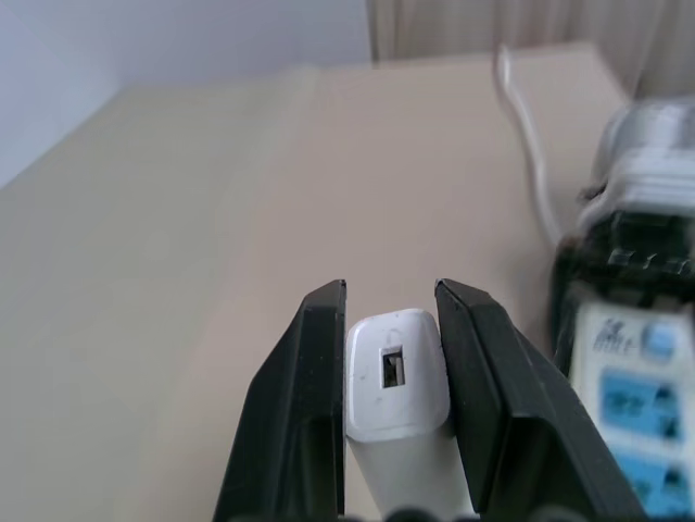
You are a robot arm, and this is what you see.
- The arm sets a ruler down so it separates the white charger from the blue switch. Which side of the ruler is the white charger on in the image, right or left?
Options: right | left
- left
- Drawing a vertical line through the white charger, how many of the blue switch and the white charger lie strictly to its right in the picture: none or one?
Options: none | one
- one
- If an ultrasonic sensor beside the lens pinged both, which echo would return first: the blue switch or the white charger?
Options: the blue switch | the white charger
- the white charger
